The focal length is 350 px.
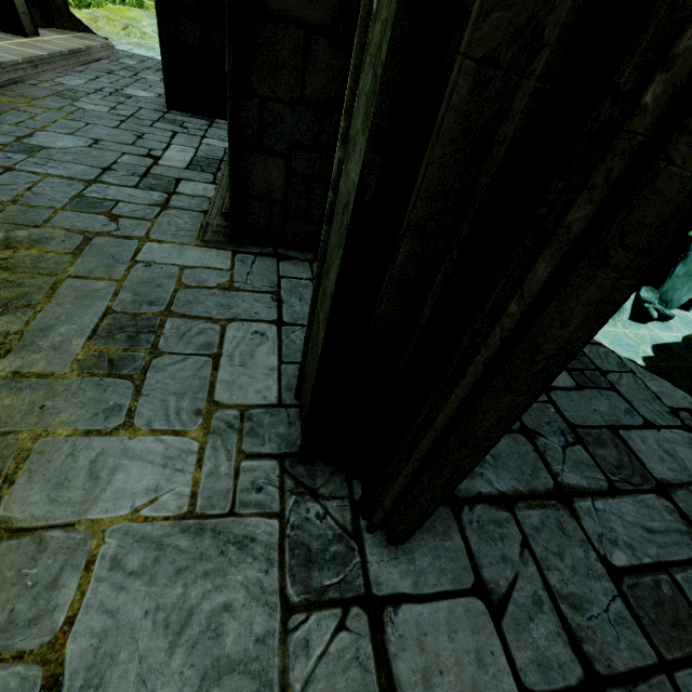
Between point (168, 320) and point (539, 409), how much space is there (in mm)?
3320

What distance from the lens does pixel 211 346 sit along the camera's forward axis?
2.82 m

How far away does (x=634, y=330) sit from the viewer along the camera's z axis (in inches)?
395

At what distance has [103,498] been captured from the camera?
72.8 inches

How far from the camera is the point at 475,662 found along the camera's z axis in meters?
1.67

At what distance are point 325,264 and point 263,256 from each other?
2.45 metres

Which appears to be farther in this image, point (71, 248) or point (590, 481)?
point (71, 248)

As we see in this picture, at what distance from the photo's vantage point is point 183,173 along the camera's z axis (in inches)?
209

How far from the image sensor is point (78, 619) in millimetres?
1496

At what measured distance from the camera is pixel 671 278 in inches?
409

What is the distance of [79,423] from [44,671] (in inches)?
47.3

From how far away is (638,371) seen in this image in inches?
153

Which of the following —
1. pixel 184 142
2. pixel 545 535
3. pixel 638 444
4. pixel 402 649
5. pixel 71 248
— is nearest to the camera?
pixel 402 649

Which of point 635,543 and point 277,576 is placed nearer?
point 277,576

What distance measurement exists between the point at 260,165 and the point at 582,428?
155 inches

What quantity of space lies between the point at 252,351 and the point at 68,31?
15.2 metres

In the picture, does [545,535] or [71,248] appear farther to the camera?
[71,248]

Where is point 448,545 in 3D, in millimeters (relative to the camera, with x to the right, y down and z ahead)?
(606, 1182, 2051)

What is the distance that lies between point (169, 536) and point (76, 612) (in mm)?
423

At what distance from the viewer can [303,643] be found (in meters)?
1.59

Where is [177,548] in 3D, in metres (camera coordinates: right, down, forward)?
(-0.85, 1.03, 1.76)

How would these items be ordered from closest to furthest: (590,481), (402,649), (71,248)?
(402,649) → (590,481) → (71,248)

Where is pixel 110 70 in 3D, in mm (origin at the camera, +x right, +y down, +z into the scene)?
(-6473, -7574, 9523)
